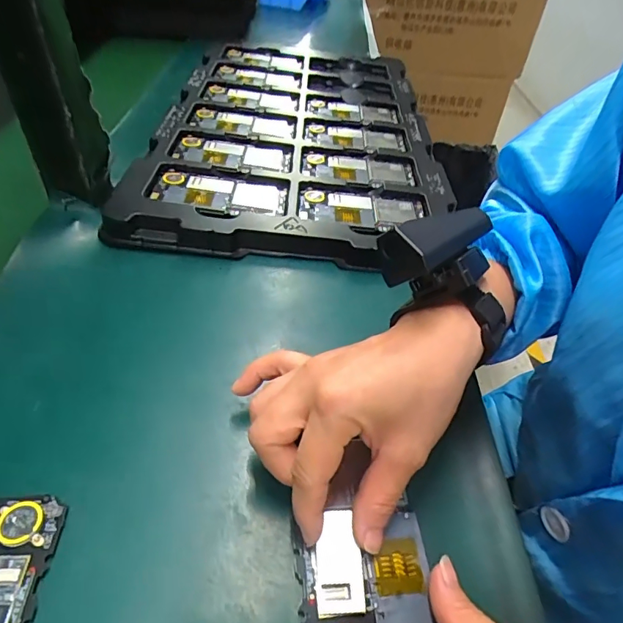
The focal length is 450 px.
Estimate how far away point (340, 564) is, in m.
0.219
